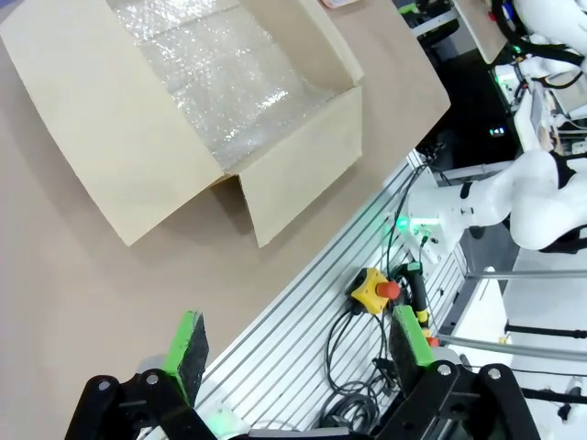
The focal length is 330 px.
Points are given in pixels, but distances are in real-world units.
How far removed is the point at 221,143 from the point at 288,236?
0.539 ft

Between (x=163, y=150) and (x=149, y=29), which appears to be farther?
(x=149, y=29)

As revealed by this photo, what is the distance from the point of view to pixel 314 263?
677 millimetres

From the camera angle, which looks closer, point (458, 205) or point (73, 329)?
point (73, 329)

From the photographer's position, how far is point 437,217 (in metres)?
0.803

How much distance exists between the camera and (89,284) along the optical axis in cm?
33.4

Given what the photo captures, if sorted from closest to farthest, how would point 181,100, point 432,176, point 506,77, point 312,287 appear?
point 181,100, point 312,287, point 432,176, point 506,77

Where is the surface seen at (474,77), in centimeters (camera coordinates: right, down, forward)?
(101.0, -81.7, 153.1)

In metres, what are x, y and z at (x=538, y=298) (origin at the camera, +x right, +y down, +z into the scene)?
(2.366, 0.705, 2.533)

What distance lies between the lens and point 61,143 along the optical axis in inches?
11.25

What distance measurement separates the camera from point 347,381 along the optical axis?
70.9 cm

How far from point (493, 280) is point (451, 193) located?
0.543 m

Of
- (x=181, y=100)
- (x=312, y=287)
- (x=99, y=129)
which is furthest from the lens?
(x=312, y=287)

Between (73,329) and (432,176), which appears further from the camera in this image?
(432,176)

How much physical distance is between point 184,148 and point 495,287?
1.206m

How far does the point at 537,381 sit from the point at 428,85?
2.182 m

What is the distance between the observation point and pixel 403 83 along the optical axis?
2.214 ft

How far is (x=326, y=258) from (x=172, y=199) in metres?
0.430

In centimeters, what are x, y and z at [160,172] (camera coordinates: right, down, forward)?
(-13.4, -5.3, 31.8)

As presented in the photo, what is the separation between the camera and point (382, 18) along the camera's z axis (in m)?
0.668

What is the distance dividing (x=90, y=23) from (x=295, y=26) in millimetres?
300

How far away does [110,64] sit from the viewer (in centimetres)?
28.2

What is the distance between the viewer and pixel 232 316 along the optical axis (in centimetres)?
43.0
